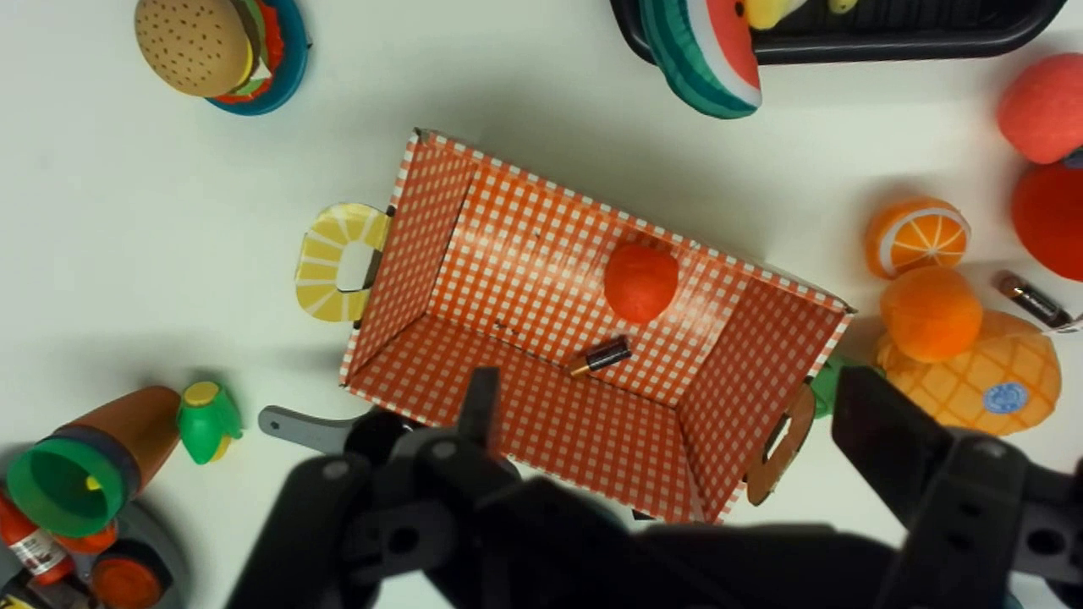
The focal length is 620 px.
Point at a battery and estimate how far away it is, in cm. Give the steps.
Location: (605, 354)
Endpoints: (568, 368), (629, 344)
Size in pixels = √((629 - 568)² + (368 - 344)²) = 66 px
Physical size ≈ 5.1 cm
Distance from the camera = focal length · physical size / size in pixels = 620 · 5.1 / 66 = 47.9 cm
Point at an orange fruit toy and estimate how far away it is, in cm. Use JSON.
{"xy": [641, 284], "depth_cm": 40.3}
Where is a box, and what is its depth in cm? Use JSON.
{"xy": [585, 431], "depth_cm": 44.3}
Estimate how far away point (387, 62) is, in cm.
41.5
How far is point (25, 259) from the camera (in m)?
0.516
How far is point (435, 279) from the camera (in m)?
0.463
